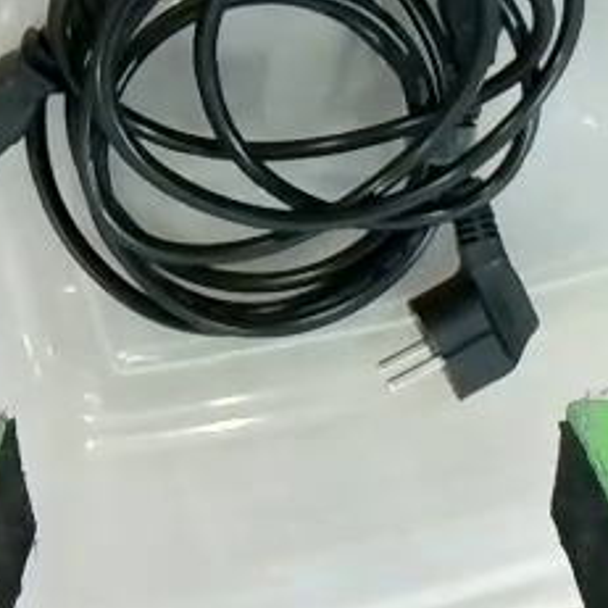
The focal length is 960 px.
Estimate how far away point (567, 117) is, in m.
0.321
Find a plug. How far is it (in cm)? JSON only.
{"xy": [480, 322], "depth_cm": 28.7}
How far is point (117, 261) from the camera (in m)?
0.288
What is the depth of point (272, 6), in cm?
28.8
